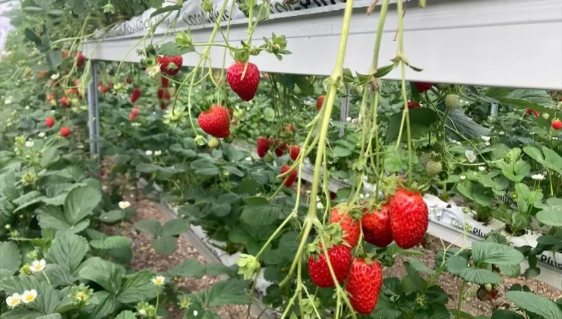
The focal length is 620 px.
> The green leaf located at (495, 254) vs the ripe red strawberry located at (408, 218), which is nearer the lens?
The ripe red strawberry
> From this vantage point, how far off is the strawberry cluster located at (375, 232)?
48.3 cm
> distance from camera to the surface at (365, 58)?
57.1 cm
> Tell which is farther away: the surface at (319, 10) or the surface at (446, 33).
The surface at (319, 10)
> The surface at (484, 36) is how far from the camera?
46.0 cm
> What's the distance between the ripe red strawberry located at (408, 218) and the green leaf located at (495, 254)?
31.1 cm
